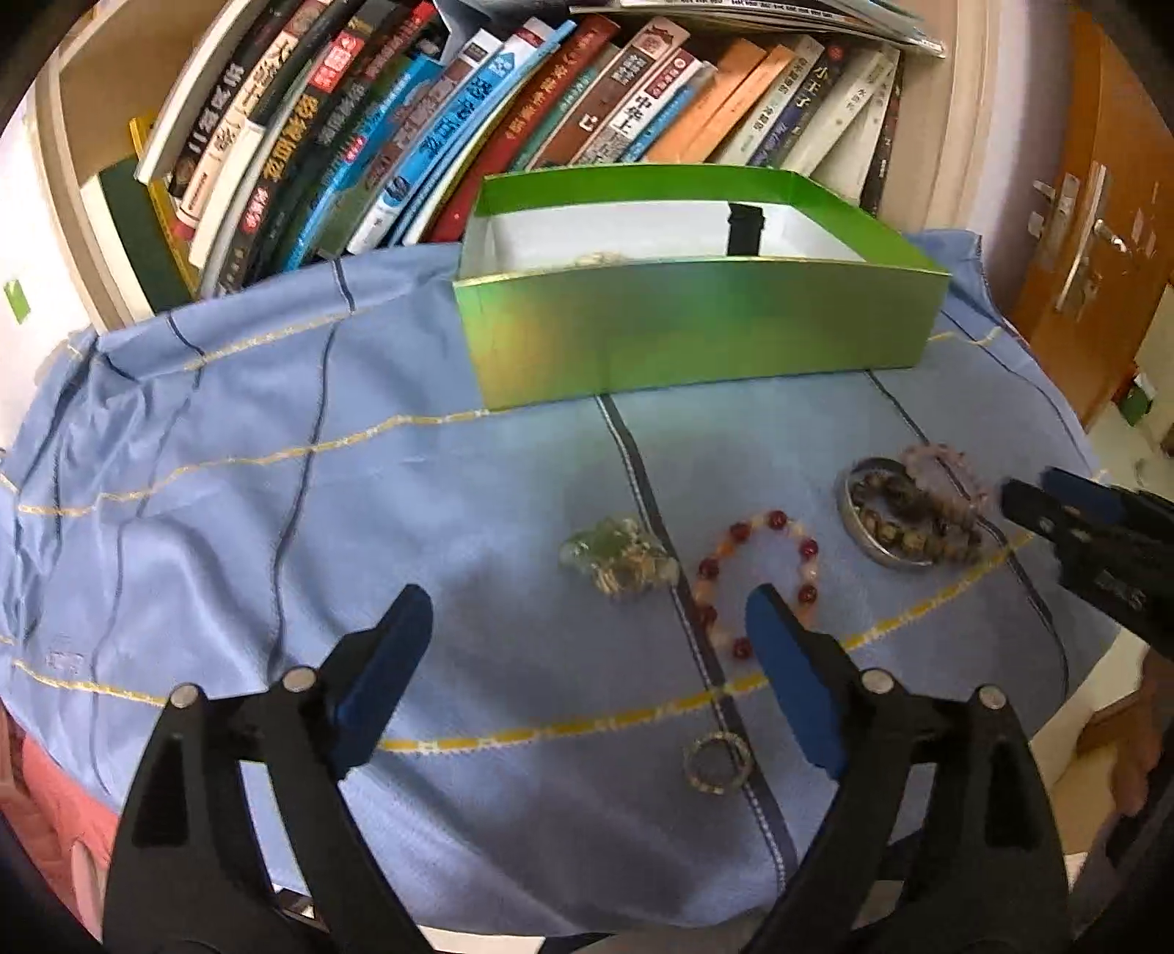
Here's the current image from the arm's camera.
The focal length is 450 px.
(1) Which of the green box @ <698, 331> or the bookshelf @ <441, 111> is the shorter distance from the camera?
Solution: green box
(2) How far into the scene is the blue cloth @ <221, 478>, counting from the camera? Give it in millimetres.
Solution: 204
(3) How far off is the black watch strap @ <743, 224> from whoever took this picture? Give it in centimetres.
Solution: 21.3
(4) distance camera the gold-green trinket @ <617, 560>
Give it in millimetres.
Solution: 159
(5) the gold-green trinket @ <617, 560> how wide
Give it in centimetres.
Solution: 3.8
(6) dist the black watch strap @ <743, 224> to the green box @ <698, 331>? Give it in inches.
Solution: 3.1
